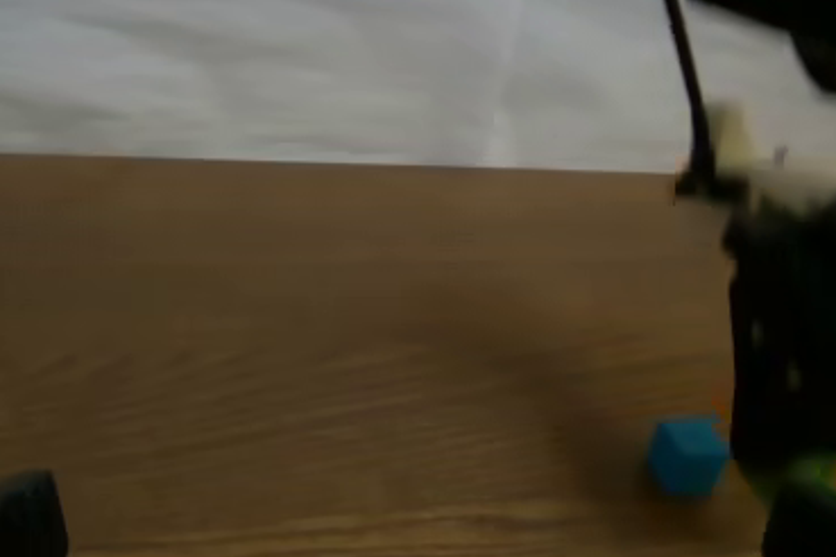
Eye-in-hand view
> Would moving the gripper 400mm in its pointing direction leave it still before the blue cube?
[A] Yes [B] No
B
> Is the gripper currently to the right of the blue cube, so that it must move left?
[A] Yes [B] No
B
